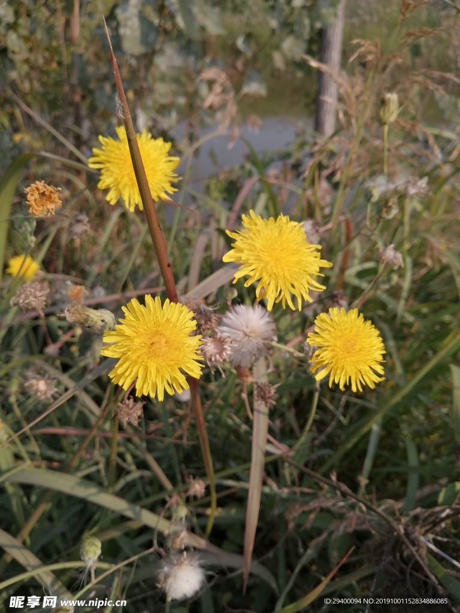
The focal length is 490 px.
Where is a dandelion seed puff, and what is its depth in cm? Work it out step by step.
Position in the image: (247, 333)
Opposite edges: (240, 366), (252, 306)
Span in the image = √((252 − 240)² + (366 − 306)²) = 61 px
Actual span ≈ 2.8 cm
Depth = focal length × actual span / span in the image = 490 × 2.8 / 61 = 22.5 cm
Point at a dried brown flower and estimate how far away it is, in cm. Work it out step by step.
Position in the image: (31, 296)
Opposite edges: (10, 305), (49, 288)
Span in the image = √((49 − 10)² + (305 − 288)²) = 43 px
Actual span ≈ 2.1 cm
Depth = focal length × actual span / span in the image = 490 × 2.1 / 43 = 23.9 cm
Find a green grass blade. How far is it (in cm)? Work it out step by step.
Position in the image: (256, 469)
Opposite edges: (245, 585), (263, 359)
Span in the image = √((263 − 245)² + (585 − 359)²) = 227 px
Actual span ≈ 10.9 cm
Depth = focal length × actual span / span in the image = 490 × 10.9 / 227 = 23.5 cm
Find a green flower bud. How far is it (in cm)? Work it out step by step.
Position in the image: (90, 317)
Opposite edges: (64, 311), (115, 324)
Span in the image = √((115 − 64)² + (324 − 311)²) = 53 px
Actual span ≈ 2.0 cm
Depth = focal length × actual span / span in the image = 490 × 2.0 / 53 = 18.5 cm
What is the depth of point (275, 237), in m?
0.215
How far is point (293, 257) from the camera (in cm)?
21.2
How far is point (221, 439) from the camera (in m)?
0.310
